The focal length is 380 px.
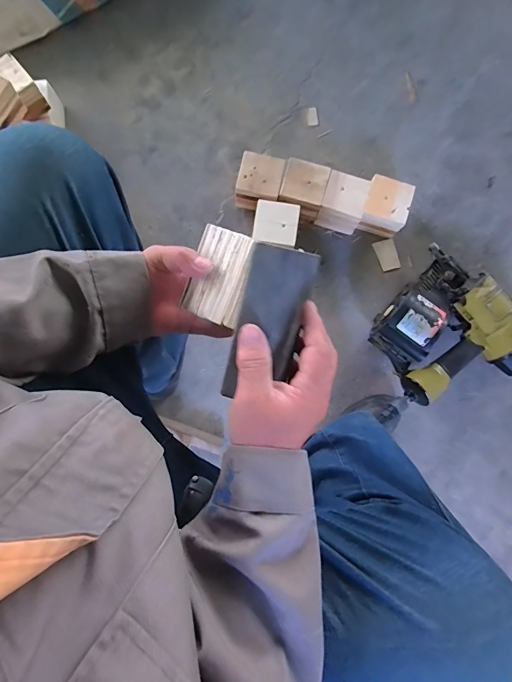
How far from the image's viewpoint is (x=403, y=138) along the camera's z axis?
918mm

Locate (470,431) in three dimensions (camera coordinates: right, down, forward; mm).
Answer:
(449, 189, 807)

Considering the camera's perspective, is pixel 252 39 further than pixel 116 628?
Yes

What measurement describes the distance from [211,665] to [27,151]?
471mm

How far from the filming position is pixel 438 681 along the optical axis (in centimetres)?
30.3

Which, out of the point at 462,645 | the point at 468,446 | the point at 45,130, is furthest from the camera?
the point at 468,446

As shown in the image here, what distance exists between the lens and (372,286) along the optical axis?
0.862 metres

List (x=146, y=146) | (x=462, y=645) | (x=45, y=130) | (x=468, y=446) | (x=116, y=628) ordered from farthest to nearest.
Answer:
(x=146, y=146) → (x=468, y=446) → (x=45, y=130) → (x=462, y=645) → (x=116, y=628)

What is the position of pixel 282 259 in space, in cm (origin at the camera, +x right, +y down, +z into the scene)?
(2.1, -6.7, 31.5)

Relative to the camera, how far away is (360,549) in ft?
1.180

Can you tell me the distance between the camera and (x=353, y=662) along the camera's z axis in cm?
31.5

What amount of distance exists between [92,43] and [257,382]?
1078 mm

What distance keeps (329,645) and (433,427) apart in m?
0.589

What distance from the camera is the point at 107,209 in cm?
43.2

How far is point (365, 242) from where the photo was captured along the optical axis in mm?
882

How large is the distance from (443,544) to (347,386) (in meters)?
0.455

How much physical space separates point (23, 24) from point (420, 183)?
3.324 feet

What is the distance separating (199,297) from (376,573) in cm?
30.2

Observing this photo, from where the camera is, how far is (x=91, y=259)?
0.363 meters

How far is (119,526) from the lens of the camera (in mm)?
231

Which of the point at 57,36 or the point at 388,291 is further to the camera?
the point at 57,36

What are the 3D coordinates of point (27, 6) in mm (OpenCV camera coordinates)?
(-532, -779, 895)

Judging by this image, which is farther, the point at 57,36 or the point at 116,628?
the point at 57,36
